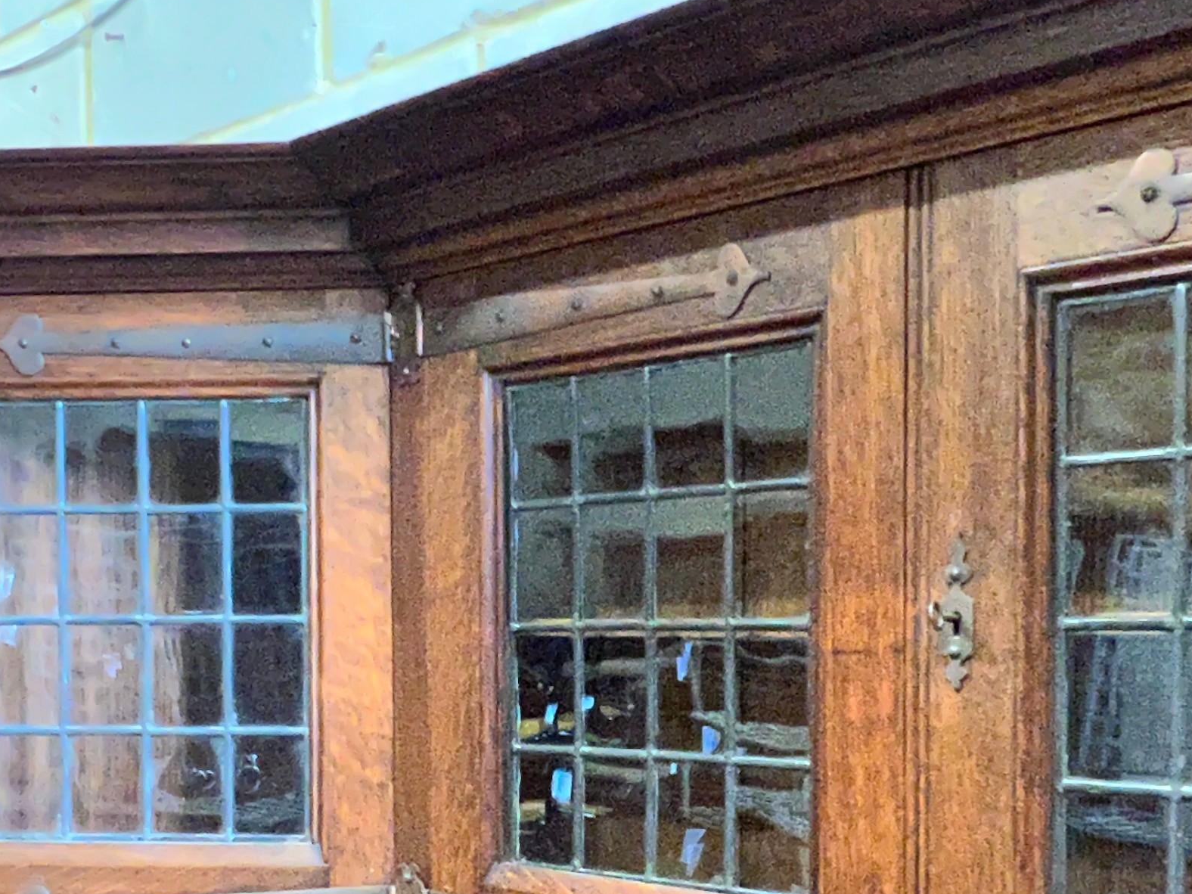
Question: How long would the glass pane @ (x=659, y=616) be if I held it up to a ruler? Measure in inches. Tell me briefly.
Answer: Tip to tip, the glass pane @ (x=659, y=616) measures about 12.7 inches.

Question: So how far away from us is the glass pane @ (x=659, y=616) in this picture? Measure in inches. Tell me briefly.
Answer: The glass pane @ (x=659, y=616) appears at a camera distance of 46.4 inches.

